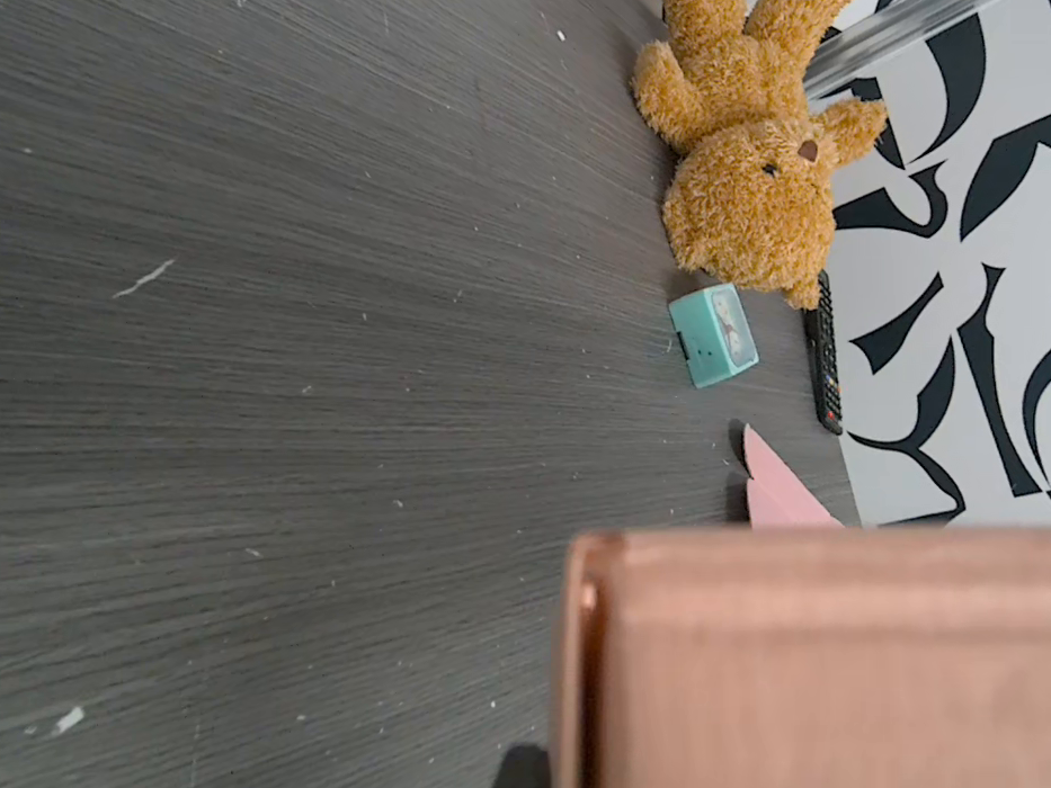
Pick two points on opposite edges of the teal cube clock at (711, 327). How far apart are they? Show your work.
Actual size: about 5.8 cm
Opposite edges: (699, 291), (729, 377)
Size in the image = sqrt((729 - 699)^2 + (377 - 291)^2) = 91 px
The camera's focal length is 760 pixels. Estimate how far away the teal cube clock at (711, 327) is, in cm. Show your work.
Distance = focal length * actual size / size in the image = 760 * 5.8 / 91 = 48.4 cm
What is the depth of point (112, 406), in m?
0.215
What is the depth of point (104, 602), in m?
0.199
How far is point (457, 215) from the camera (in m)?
0.368
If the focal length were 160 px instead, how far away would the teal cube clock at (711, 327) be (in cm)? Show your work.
Distance = focal length * actual size / size in the image = 160 * 5.8 / 91 = 10.2 cm
